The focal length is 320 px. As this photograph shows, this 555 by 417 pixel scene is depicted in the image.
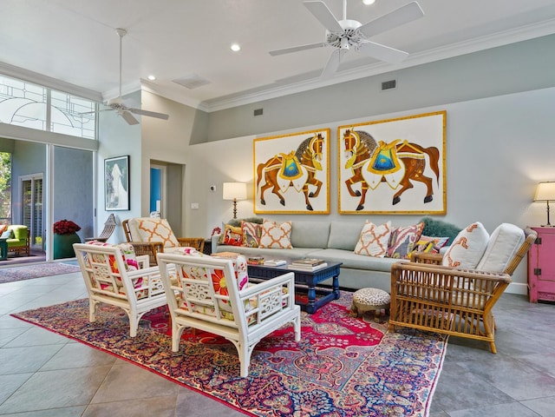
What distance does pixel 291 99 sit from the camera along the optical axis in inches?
241

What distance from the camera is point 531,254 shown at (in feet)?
12.0

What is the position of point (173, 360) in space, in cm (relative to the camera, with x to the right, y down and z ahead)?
(-71, 104, 217)

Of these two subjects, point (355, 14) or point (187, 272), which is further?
point (355, 14)

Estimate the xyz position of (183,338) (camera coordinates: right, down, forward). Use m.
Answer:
(-0.76, 1.05, 2.55)

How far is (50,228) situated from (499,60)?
8109mm

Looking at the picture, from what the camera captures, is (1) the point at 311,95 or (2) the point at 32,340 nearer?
(2) the point at 32,340

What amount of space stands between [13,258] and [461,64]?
852 cm

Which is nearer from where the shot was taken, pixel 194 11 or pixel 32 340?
pixel 32 340

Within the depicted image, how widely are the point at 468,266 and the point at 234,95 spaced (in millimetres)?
5577

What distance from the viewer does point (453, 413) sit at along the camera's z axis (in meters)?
1.59

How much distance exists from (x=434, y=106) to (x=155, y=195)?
232 inches

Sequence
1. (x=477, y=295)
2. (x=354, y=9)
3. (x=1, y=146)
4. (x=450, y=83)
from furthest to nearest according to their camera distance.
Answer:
1. (x=1, y=146)
2. (x=450, y=83)
3. (x=354, y=9)
4. (x=477, y=295)

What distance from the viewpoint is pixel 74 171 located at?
21.8 ft

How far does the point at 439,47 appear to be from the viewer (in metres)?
4.61

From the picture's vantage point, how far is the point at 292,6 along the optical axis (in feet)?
12.1

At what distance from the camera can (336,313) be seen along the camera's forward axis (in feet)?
10.4

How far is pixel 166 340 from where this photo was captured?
8.18 ft

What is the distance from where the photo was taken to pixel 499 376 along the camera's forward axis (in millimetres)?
1960

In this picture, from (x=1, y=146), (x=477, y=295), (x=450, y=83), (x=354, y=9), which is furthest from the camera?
(x=1, y=146)

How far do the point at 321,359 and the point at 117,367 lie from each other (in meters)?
1.37

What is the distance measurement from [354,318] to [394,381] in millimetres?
1110

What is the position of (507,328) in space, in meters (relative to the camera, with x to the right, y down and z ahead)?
(2.02, 1.06, 2.78)
